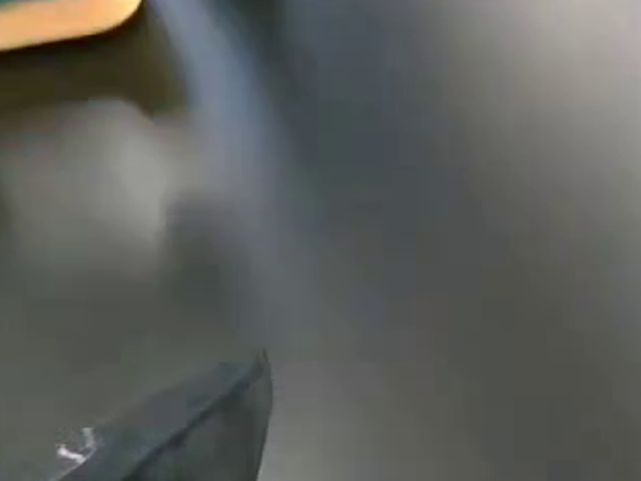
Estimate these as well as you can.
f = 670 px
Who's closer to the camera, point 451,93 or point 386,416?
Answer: Point 386,416.
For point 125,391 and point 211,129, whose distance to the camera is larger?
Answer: Point 211,129.
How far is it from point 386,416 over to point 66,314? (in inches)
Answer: 7.1 inches.
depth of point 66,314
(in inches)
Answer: 15.1 inches.
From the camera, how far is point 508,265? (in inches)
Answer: 15.0 inches.
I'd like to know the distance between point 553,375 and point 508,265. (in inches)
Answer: 2.9 inches.
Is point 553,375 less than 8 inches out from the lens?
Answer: No.
